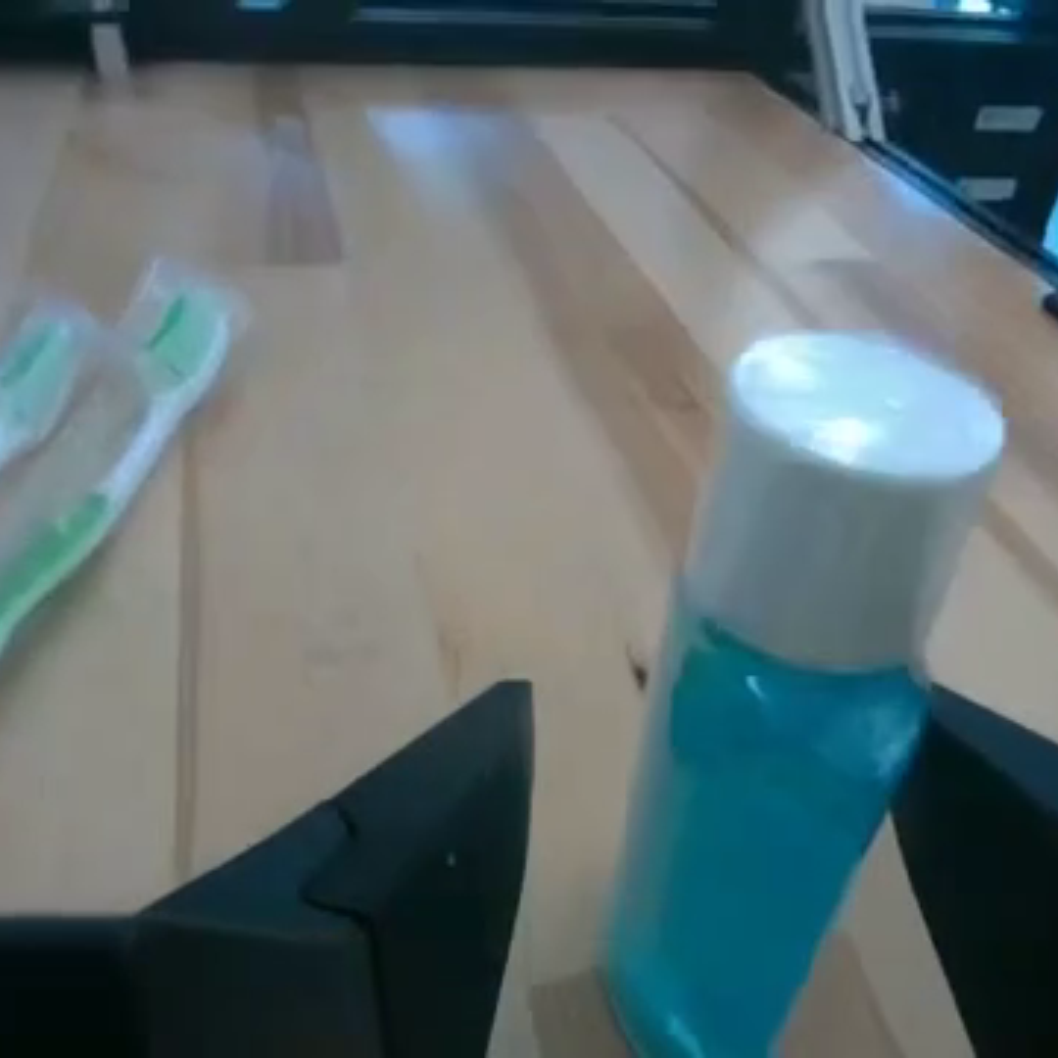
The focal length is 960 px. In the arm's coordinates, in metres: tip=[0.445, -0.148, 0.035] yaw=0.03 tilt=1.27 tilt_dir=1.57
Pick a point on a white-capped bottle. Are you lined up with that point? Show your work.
White-capped bottle: at (803, 706)
Going straight down, the gripper lands at: (720, 704)
Offset right in the picture ≈ 0.002 m
Offset up in the picture ≈ -0.021 m
Picture right, in the arm's axes = (cos(yaw), sin(yaw)) = (cos(0.03), sin(0.03)) = (1.000, 0.030)
Picture up, in the arm's axes = (-sin(yaw), cos(yaw)) = (-0.030, 1.000)
Move = offset right × picture right + offset up × picture up = 0.002 × (1.000, 0.030) + (-0.021) × (-0.030, 1.000) = (0.003, -0.021) m
Goal = tip + move = (0.445, -0.148) + (0.003, -0.021) = (0.448, -0.169) m
Distance to move = √(0.003² + (-0.021)²) = 0.021 m
Lined up (within 0.02 m)? 0.021 ≥ 0.02, so no
